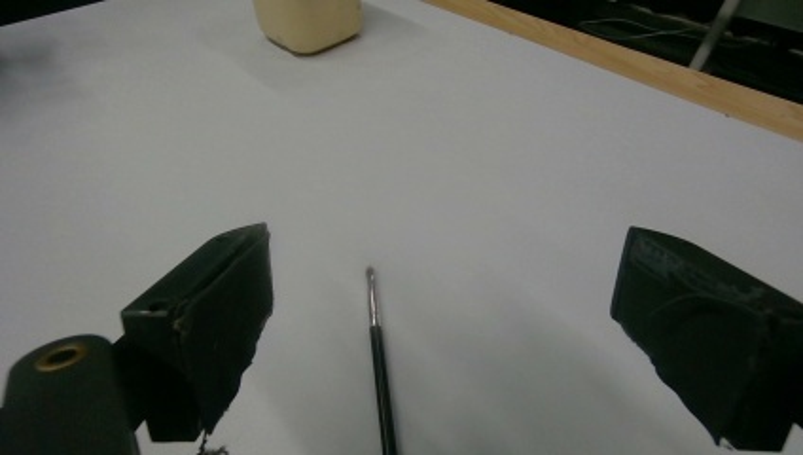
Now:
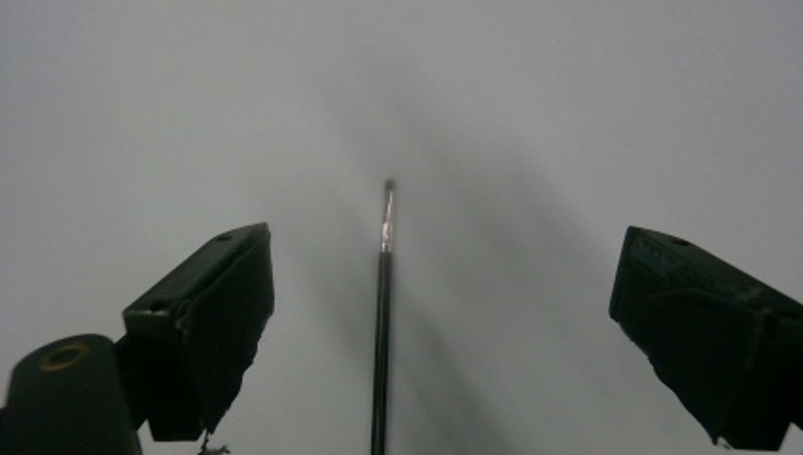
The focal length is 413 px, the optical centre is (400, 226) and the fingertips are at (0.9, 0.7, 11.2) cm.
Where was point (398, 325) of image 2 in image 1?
[395, 381]
